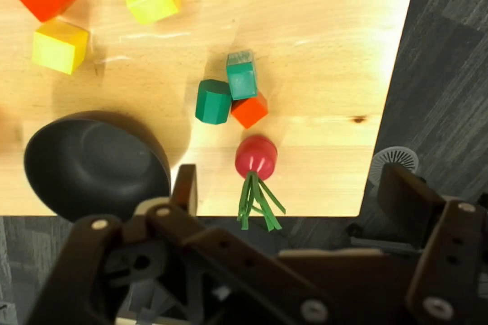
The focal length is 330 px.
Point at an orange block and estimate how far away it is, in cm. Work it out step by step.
Position in the image: (250, 109)
Opposite edges: (236, 119), (265, 98)
Size in pixels = √((265 − 236)² + (119 − 98)²) = 36 px
Real size ≈ 4.2 cm
Distance = focal length × real size ÷ size in pixels = 330 × 4.2 ÷ 36 = 38.5 cm
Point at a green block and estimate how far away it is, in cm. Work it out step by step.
Position in the image: (213, 102)
Opposite edges: (210, 124), (217, 80)
Size in pixels = √((217 − 210)² + (124 − 80)²) = 45 px
Real size ≈ 5.2 cm
Distance = focal length × real size ÷ size in pixels = 330 × 5.2 ÷ 45 = 38.1 cm
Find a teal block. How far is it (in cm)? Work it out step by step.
Position in the image: (241, 77)
Opposite edges: (237, 52), (246, 99)
Size in pixels = √((246 − 237)² + (99 − 52)²) = 48 px
Real size ≈ 5.1 cm
Distance = focal length × real size ÷ size in pixels = 330 × 5.1 ÷ 48 = 35.1 cm
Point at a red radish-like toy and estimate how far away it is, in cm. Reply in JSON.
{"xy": [255, 155], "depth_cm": 40.9}
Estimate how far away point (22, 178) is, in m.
0.49
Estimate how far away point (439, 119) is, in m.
1.29
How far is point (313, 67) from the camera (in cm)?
37.6
